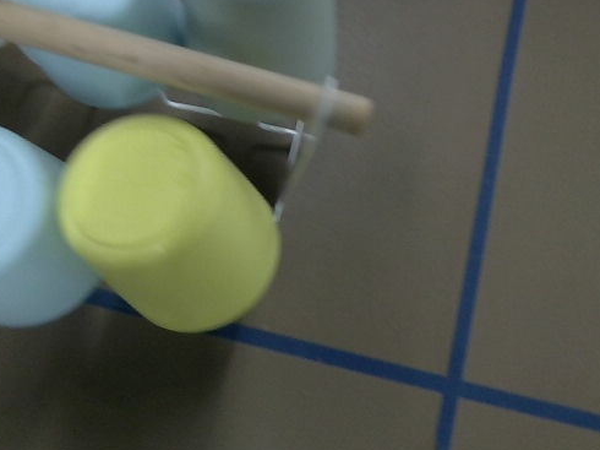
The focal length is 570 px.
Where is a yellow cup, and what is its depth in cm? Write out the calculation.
Location: (157, 210)
Opposite edges: (109, 282), (229, 162)
Span in the image = √((229 - 109)² + (282 - 162)²) = 170 px
Physical span ≈ 5.8 cm
Depth = focal length · physical span / span in the image = 570 · 5.8 / 170 = 19.4 cm
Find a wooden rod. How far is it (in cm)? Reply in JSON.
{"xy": [126, 52], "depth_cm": 18.3}
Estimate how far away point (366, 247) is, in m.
0.352
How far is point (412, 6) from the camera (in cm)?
39.8
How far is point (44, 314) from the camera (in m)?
0.213
